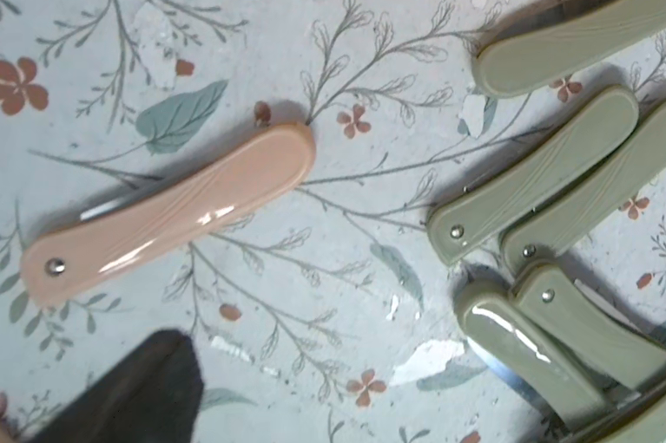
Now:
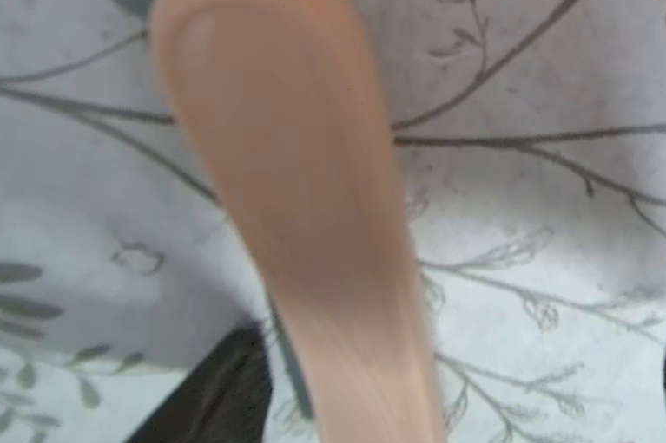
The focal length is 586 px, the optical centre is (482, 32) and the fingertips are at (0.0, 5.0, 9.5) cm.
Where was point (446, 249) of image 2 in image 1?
[264, 240]
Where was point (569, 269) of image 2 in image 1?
[321, 250]
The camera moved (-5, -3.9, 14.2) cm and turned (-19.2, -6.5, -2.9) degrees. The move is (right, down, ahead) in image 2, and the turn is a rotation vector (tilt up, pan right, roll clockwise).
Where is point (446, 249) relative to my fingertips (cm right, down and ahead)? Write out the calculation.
Match in image 1: (264, 240)
Lens distortion: small
Without the rotation = (264, 240) rotated by (19.2, 6.5, 2.9) degrees = (342, 24)
Disparity in y = 24 - 249 = -225 px
Pixels from centre = 24 - 32 = -8 px
Depth = (focal length * move down - pixels from centre * move ahead) / disparity = (586 * (-3.9) - (-8) * 14.2) / (-225) = (-2285.4 - (-113.6)) / (-225) = -2171.8 / (-225) = 9.7 cm
Right of the camera: about -0.6 cm
Down from the camera: about 3.4 cm
Offset = (right, down, depth) - fingertips = (-0.6, 3.4, 9.7) - (0.0, 5.0, 9.5) = (-0.6, -1.6, 0.2) cm
Between the fingers? maybe
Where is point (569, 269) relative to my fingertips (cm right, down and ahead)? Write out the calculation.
Match in image 1: (321, 250)
Lens distortion: small
Without the rotation = (321, 250) rotated by (19.2, 6.5, 2.9) degrees = (393, 36)
Disparity in y = 36 - 269 = -233 px
Pixels from centre = 36 - 32 = 4 px
Depth = (focal length * move down - pixels from centre * move ahead) / disparity = (586 * (-3.9) - 4 * 14.2) / (-233) = (-2285.4 - 56.8) / (-233) = -2342.2 / (-233) = 10.1 cm
Right of the camera: about 1.5 cm
Down from the camera: about 3.8 cm
Offset = (right, down, depth) - fingertips = (1.5, 3.8, 10.1) - (0.0, 5.0, 9.5) = (1.5, -1.2, 0.6) cm
Between the fingers? maybe
